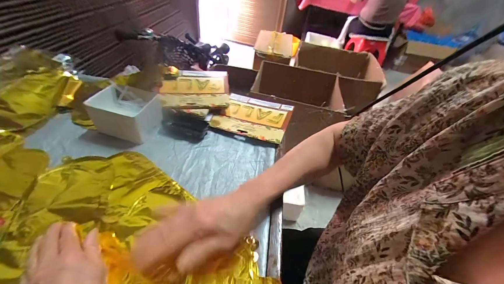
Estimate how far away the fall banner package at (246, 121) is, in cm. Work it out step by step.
Endpoints: (212, 116), (284, 134)
True span: about 19.4 cm
Apparent span = sqrt((284 - 212)^2 + (134 - 116)^2) = 74 px
Focal length: about 210 px
Distance = focal length * true span / apparent span = 210 * 19.4 / 74 = 55.1 cm
